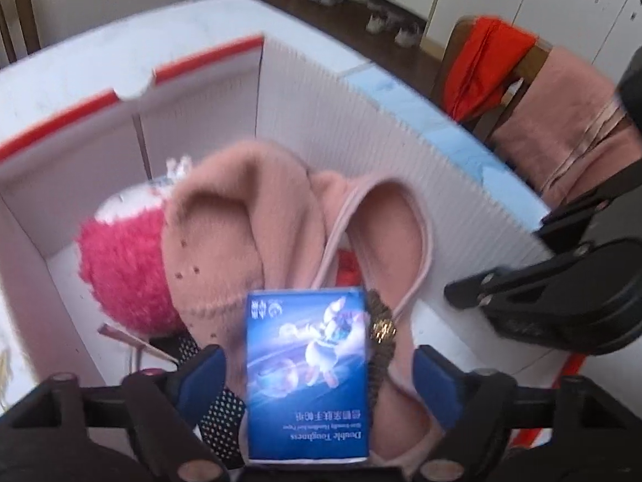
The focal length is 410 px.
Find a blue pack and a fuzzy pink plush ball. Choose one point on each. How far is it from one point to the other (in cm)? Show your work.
Blue pack: at (304, 340), depth ≈ 16.3 cm
Fuzzy pink plush ball: at (121, 255), depth ≈ 17.4 cm
Gap across the image ≈ 9.2 cm
Depth gap = 17.4 - 16.3 = 1.1 cm
Total distance = √(gap across the image² + depth gap²) = √(9.2² + 1.1²) = 9.3 cm
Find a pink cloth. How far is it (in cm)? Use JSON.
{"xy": [249, 220], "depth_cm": 18.1}
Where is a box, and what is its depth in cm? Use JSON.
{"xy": [41, 183], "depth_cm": 20.0}
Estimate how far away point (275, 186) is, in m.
0.180
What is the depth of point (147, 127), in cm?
23.2
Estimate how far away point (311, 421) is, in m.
0.154
